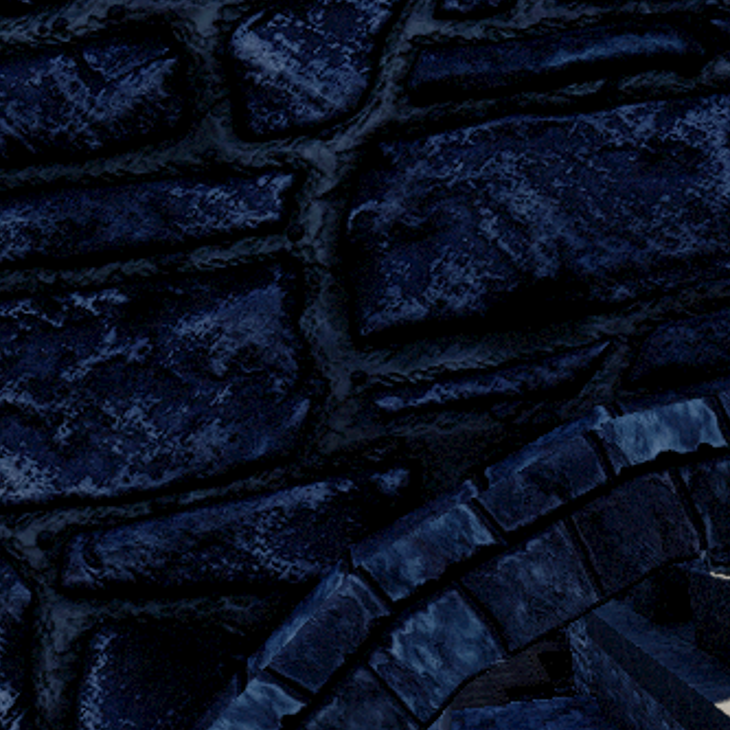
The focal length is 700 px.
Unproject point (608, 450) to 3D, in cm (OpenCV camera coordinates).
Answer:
(45, 16, 124)

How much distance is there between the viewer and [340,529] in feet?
4.51

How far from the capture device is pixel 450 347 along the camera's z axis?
142 centimetres

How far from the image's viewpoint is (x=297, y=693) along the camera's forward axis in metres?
1.23

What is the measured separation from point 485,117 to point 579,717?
11.8 m

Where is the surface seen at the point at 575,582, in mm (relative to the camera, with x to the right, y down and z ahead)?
(384, 395, 1203)

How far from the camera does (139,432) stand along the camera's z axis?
57.8 inches

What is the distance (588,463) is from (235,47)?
114cm

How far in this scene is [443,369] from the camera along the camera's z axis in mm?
1413

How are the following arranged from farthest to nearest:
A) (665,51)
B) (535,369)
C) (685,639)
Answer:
1. (685,639)
2. (665,51)
3. (535,369)

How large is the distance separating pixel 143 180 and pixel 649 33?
1102 millimetres

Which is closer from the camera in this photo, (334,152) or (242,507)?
(242,507)

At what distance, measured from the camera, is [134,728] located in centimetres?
135

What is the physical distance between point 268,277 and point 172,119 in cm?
40

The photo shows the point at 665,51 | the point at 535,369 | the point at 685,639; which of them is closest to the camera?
the point at 535,369

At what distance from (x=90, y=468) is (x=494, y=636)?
868 mm

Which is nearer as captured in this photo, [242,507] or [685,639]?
[242,507]

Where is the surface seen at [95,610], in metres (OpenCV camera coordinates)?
(-0.53, 0.49, 1.41)

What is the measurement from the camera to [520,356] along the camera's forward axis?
1.40 meters

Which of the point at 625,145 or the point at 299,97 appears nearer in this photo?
the point at 625,145

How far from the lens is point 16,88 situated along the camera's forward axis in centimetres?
165

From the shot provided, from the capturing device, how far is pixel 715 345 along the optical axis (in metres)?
1.35

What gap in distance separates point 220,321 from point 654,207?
92 cm
